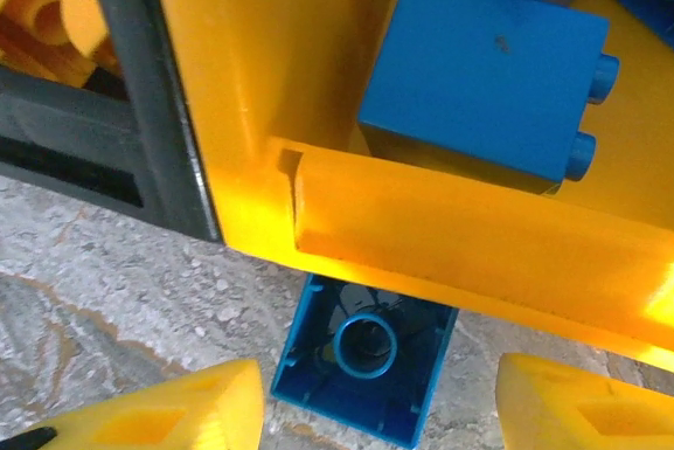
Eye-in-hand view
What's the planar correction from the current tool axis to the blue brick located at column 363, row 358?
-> 0.3 cm to the left / 0.1 cm up
